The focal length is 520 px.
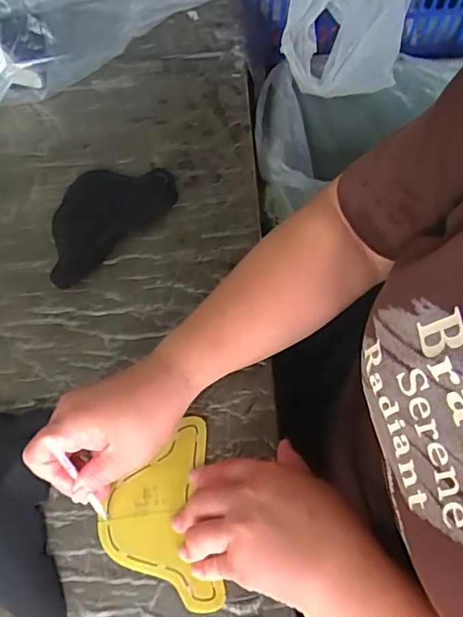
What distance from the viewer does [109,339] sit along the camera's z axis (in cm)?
48.3

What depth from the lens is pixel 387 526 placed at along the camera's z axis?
390 millimetres

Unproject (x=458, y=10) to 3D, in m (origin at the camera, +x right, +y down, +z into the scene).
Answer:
(0.333, -0.438, 0.761)

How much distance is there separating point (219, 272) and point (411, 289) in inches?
9.05

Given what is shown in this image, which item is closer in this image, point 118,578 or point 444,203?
point 444,203

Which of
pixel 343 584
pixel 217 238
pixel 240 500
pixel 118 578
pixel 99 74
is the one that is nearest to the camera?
pixel 343 584

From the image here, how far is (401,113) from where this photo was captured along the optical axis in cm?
84.4

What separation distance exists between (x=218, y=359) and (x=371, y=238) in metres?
0.147

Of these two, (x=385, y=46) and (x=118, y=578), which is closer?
(x=118, y=578)

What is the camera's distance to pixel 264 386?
0.456 m

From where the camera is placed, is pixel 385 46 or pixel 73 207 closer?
pixel 73 207

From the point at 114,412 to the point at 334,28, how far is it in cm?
69.7

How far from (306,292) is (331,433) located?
0.151 m

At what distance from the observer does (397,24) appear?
2.100 ft

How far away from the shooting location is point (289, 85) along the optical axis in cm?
76.3

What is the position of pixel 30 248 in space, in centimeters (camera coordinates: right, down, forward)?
(-20.8, -6.2, 53.1)

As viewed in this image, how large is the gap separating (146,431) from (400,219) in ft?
0.759

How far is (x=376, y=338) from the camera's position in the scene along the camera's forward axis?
1.115 feet

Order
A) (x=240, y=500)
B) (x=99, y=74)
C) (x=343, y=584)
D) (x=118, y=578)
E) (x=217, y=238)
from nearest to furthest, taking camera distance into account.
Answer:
(x=343, y=584) → (x=240, y=500) → (x=118, y=578) → (x=217, y=238) → (x=99, y=74)

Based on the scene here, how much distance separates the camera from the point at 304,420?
0.517m

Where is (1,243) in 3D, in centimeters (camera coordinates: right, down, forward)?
(-24.1, -6.8, 53.5)

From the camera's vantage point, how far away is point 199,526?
1.208 feet

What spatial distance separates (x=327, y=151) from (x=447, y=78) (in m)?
0.207
